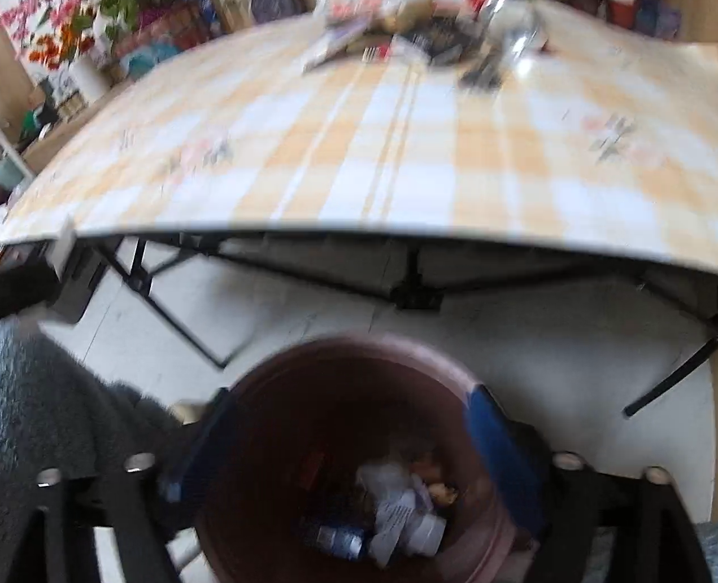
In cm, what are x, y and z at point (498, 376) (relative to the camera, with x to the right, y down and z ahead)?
(24.9, 15.0, 57.2)

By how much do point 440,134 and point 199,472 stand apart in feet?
0.611

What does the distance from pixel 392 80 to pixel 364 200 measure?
0.139 metres

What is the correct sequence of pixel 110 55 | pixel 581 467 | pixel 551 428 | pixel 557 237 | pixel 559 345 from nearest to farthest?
1. pixel 581 467
2. pixel 557 237
3. pixel 551 428
4. pixel 559 345
5. pixel 110 55

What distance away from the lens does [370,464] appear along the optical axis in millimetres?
389

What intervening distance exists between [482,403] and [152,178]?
25.1cm

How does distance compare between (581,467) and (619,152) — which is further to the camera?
(619,152)

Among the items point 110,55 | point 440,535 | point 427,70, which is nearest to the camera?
point 427,70

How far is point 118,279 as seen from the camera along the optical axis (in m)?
0.918

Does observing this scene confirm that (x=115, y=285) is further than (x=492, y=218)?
Yes

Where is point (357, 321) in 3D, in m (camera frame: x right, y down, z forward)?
(-0.002, 0.059, 0.687)

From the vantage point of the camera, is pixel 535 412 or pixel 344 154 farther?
pixel 535 412

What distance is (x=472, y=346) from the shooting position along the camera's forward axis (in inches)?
24.17

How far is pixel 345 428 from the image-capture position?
399mm

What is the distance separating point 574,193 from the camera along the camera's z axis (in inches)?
5.25

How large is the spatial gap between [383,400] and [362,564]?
0.634 ft

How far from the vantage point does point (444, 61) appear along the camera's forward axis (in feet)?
0.726

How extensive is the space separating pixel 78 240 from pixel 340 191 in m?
0.219

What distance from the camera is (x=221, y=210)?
0.549 ft

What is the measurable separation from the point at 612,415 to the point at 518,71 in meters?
0.579

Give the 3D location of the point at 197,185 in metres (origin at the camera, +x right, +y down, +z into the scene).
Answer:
(-0.098, -0.065, 0.189)

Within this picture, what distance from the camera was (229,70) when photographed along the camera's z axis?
34.1 cm

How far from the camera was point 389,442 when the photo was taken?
0.408 m
